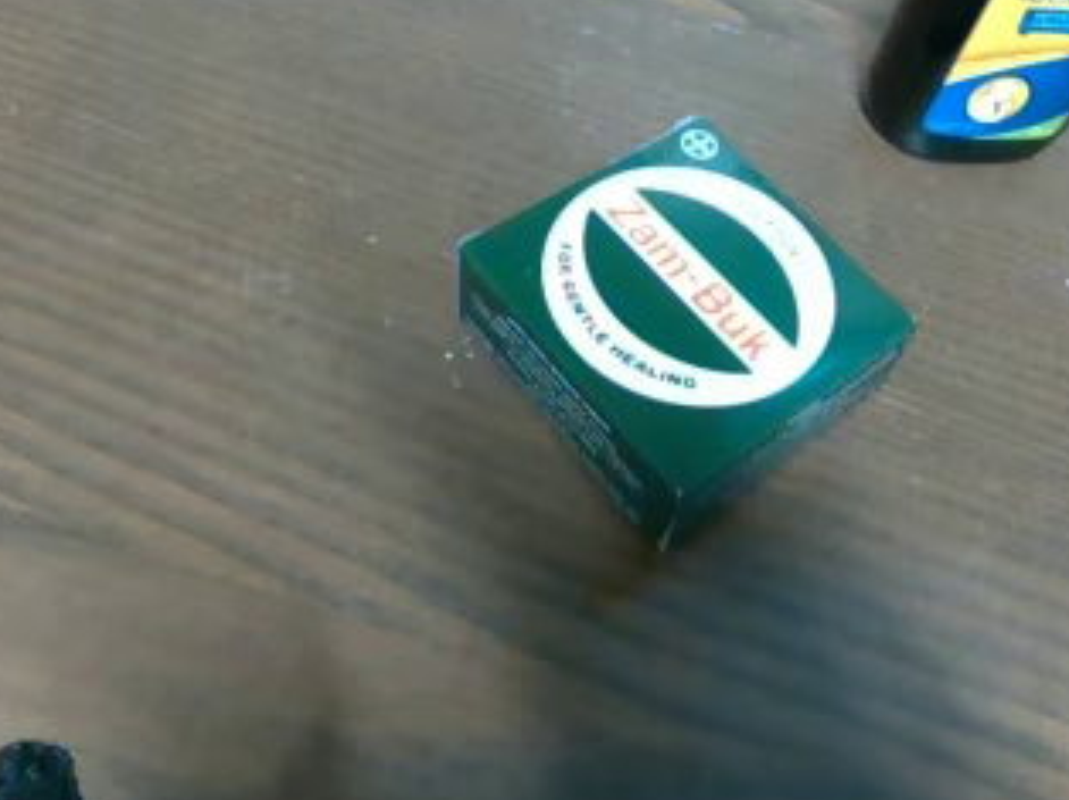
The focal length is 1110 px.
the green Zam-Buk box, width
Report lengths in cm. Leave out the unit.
6.4

